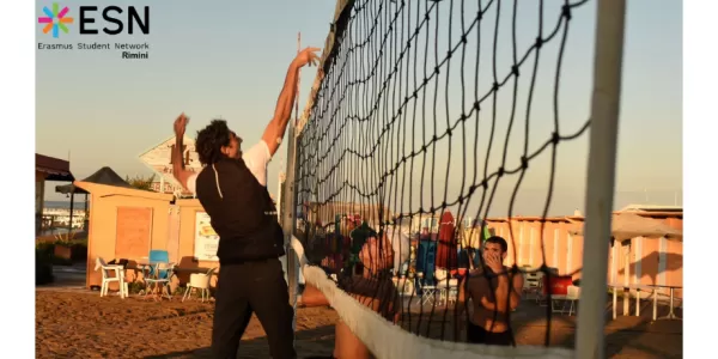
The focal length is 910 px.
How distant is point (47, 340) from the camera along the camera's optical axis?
829 cm

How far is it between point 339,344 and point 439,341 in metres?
1.79

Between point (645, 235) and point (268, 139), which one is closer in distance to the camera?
point (268, 139)

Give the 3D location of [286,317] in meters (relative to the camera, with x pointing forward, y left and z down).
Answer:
(3.35, 0.27, 0.51)

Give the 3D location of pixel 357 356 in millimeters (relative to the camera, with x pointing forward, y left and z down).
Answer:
(3512, 7, 679)

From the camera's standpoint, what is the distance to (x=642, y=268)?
15.3 meters

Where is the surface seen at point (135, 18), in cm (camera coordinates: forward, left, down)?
(819, 200, -144)

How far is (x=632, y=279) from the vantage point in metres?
15.4

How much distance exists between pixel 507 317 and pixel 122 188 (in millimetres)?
11637

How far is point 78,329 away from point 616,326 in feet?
19.9

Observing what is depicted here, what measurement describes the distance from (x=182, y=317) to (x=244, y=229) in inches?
292

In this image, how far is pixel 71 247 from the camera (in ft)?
65.4

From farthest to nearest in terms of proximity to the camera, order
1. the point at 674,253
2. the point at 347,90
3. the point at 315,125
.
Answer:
the point at 674,253
the point at 315,125
the point at 347,90

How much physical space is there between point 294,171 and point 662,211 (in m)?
11.1

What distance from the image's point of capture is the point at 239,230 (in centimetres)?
334

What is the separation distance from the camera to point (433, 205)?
2.95 metres

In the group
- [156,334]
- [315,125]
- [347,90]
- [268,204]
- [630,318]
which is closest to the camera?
[268,204]

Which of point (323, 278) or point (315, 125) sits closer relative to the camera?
point (323, 278)

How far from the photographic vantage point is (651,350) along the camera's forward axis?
28.5 feet

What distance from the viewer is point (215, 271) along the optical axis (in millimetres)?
13039

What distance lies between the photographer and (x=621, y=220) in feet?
41.2

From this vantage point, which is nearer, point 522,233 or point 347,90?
point 347,90

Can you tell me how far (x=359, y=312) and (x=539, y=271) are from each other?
4.46 ft
